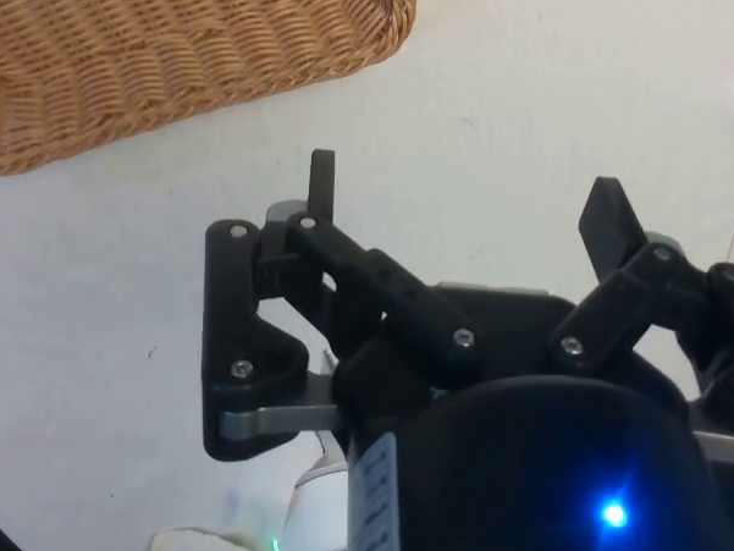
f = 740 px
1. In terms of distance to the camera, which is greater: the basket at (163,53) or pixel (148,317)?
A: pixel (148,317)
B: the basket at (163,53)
A
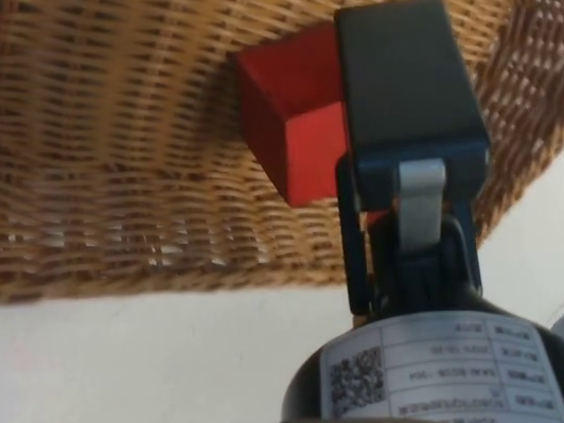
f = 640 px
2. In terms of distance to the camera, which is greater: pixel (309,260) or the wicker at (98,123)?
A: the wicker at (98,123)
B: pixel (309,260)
B
